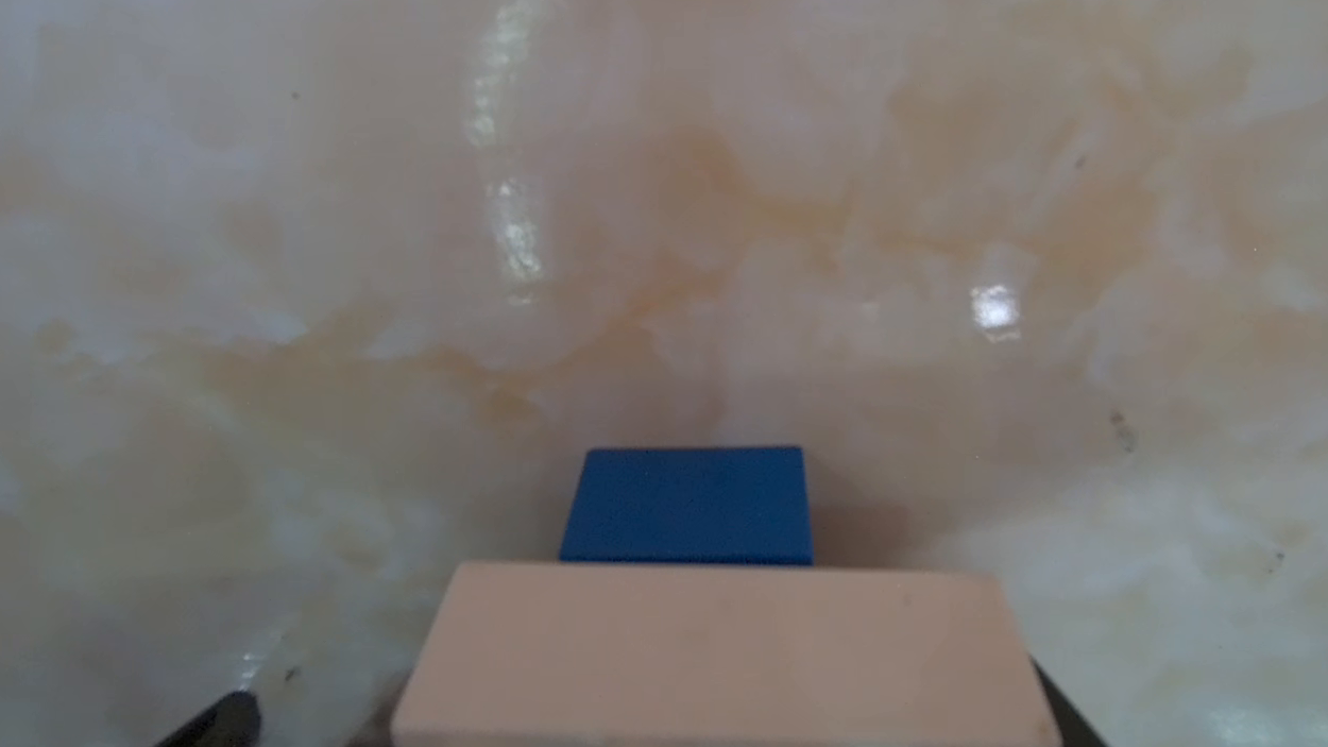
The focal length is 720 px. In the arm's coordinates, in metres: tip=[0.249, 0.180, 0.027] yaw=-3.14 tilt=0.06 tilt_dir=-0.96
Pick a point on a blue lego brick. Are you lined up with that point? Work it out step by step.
Blue lego brick: pixel (688, 503)
Spot straight below the gripper: (715, 563)
Error right in the image: about -0.003 m
Error up in the image: about 0.021 m
Image right, in the arm's axes = (cos(yaw), sin(yaw)) = (cos(-3.14), sin(-3.14)) = (-1.000, -0.002)
Image up, in the arm's axes = (-sin(yaw), cos(yaw)) = (0.002, -1.000)
Move = error right * image right + error up * image up = -0.003 * (-1.000, -0.002) + 0.021 * (0.002, -1.000) = (0.003, -0.021) m
New position = tip + move = (0.249, 0.180) + (0.003, -0.021) = (0.252, 0.159) m
Distance to move = sqrt(0.003^2 + (-0.021)^2) = 0.021 m
Lined up (within 0.02 m)? 0.021 >= 0.02, so no
